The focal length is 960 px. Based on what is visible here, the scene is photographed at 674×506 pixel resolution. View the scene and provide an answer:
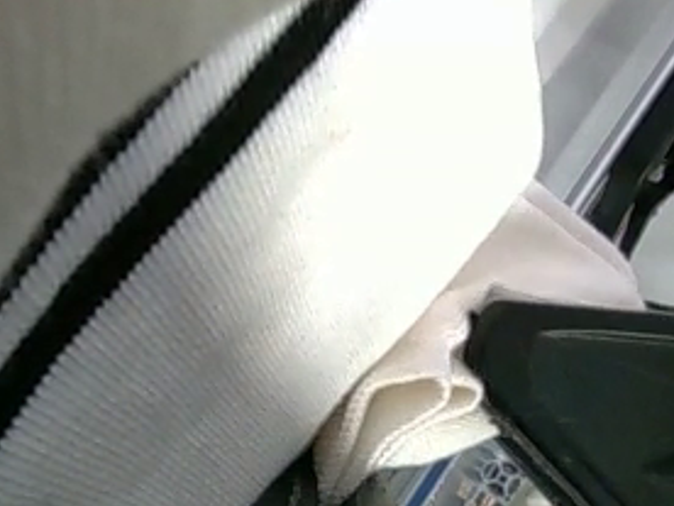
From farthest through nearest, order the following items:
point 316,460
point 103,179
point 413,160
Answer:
point 316,460 → point 413,160 → point 103,179

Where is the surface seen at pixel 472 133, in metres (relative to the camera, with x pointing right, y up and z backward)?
(0.017, 0.015, -0.120)

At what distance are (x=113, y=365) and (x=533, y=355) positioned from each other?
79 millimetres

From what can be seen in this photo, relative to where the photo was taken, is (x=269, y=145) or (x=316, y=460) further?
(x=316, y=460)

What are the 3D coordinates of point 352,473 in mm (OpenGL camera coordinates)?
(2, -30, -129)

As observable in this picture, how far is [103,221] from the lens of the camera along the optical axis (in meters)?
0.065

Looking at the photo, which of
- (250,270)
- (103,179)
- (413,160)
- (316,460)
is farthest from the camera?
(316,460)

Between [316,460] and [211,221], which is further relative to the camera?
[316,460]

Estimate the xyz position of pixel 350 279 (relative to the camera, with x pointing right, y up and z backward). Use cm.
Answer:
(0.2, -0.3, -11.2)

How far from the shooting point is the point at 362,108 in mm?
90

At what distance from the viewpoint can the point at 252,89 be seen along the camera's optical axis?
70 millimetres

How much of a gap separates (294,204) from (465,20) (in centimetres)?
2.9

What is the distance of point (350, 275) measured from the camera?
111 millimetres

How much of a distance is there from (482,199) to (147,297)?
7.2 cm

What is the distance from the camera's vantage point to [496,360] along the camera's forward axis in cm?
14.0

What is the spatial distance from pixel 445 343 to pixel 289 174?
2.52 inches

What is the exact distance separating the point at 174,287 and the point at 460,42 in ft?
0.144

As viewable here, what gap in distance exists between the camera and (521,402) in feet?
0.458

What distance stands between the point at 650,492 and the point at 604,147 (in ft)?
0.605

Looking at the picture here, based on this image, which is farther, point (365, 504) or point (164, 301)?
point (365, 504)

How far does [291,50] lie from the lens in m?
0.072

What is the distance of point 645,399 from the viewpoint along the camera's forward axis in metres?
0.140

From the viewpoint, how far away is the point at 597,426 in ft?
0.460
